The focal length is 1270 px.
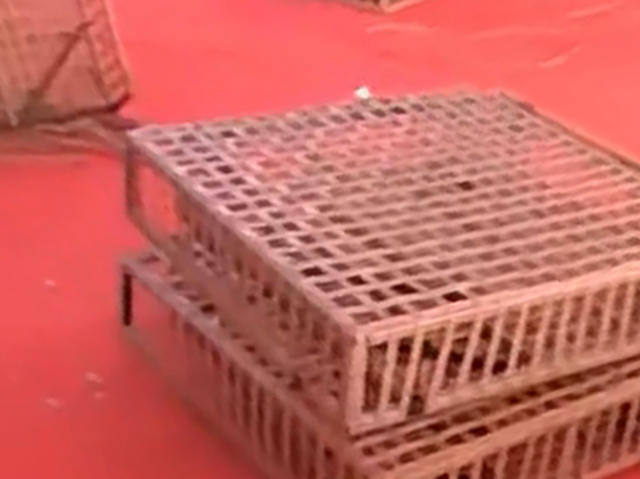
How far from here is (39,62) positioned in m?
2.60

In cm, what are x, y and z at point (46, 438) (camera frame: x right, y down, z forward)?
(-36.0, 26.3, 168.0)

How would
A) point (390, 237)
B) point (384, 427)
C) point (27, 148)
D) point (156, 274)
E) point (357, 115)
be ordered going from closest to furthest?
point (384, 427), point (390, 237), point (156, 274), point (357, 115), point (27, 148)

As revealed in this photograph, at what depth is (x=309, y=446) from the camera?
1556mm

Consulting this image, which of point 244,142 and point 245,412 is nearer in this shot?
point 245,412

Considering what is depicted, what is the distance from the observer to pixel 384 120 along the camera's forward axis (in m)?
1.95

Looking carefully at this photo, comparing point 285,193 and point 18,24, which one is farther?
point 18,24

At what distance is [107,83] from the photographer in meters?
2.65

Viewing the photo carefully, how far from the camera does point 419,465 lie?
4.576 ft

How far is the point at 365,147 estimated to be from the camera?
72.95 inches

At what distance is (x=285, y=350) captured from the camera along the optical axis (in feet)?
5.35

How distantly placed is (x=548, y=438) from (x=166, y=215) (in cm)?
62.1

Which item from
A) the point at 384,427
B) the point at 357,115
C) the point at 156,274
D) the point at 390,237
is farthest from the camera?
the point at 357,115

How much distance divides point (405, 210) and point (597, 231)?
10.07 inches

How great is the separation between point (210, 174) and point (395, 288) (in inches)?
16.03

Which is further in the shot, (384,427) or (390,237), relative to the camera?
(390,237)

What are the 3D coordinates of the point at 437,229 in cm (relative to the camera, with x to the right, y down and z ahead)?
(14.9, -1.2, 161.9)

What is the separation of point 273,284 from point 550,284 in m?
0.39

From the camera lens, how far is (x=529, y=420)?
4.966 ft

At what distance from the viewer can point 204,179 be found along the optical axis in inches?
67.90

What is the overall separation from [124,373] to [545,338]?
606 mm

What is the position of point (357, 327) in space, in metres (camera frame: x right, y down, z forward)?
(0.040, 0.094, 1.358)

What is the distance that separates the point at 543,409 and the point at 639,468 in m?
0.21
